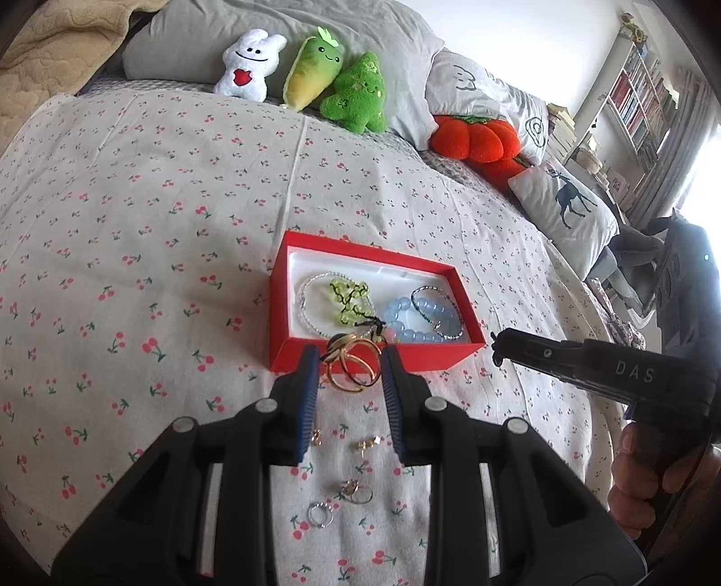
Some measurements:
[request] the spot at pixel (x=193, y=230) vs the spot at pixel (x=187, y=347), which is further away
[reply] spot at pixel (x=193, y=230)
[request] whats closer to the camera the spot at pixel (x=125, y=297) or the spot at pixel (x=470, y=65)
[reply] spot at pixel (x=125, y=297)
[request] Please tell me the depth of the spot at pixel (x=531, y=205) as seen from the camera. I need it in cm. Digits only.
[reply] 70.6
